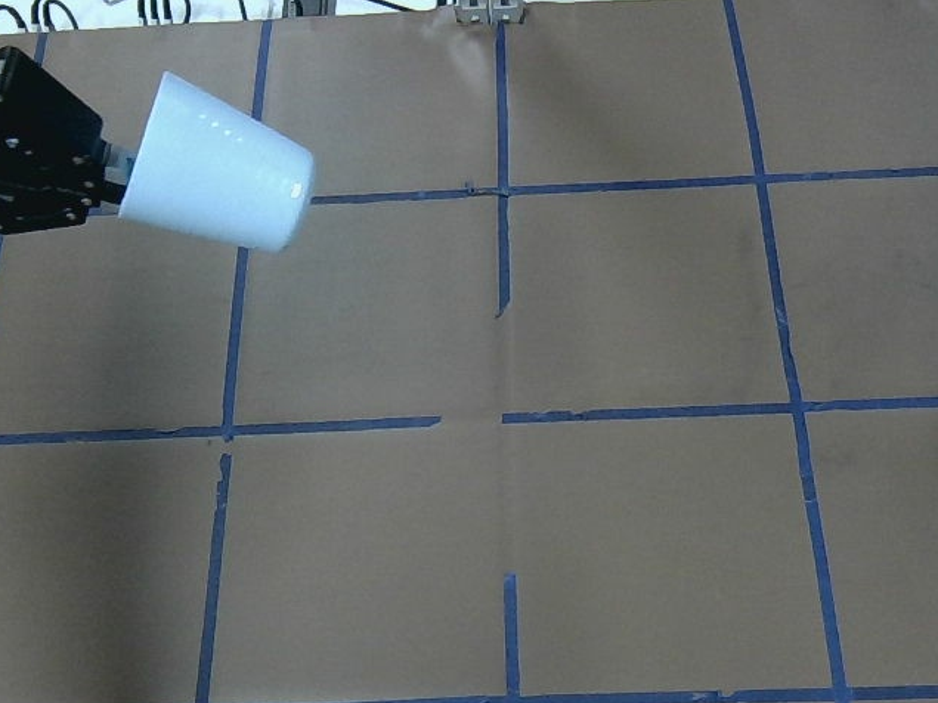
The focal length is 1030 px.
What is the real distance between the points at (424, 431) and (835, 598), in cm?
35.9
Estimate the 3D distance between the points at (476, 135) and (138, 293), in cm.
35.6
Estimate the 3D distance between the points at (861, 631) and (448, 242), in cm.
49.2
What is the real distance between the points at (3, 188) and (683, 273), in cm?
58.8
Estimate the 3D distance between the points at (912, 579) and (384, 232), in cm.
55.0
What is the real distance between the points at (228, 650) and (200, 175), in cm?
43.7
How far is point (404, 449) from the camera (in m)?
0.875
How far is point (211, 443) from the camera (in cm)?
89.5
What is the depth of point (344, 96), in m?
1.040
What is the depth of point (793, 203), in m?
0.952
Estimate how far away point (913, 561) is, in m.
0.811
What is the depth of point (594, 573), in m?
0.827
